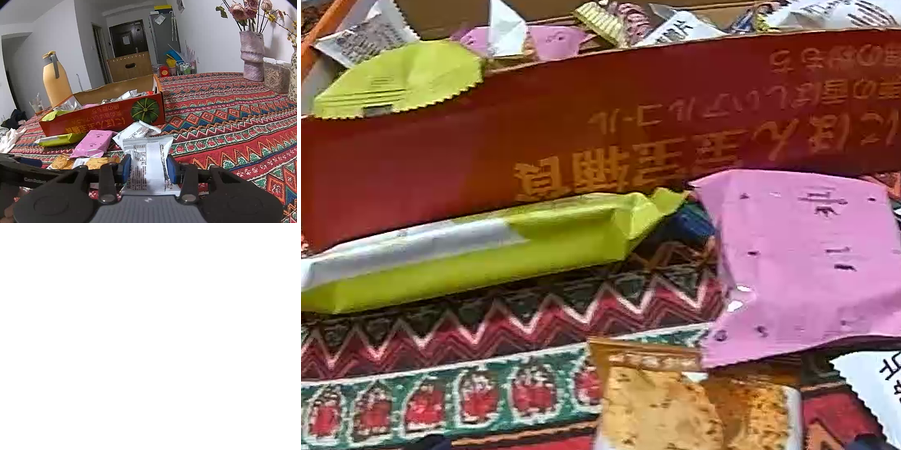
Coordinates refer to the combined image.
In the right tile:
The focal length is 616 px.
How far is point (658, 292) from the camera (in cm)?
20.6
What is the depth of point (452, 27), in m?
0.371
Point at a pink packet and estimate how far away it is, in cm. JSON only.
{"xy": [813, 263], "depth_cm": 18.3}
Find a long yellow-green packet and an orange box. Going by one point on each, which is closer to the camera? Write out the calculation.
Long yellow-green packet: pixel (480, 254), depth ≈ 18.3 cm
Orange box: pixel (660, 134), depth ≈ 21.1 cm
Depths: 18.3 < 21.1
Closer: long yellow-green packet
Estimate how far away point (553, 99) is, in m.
0.191
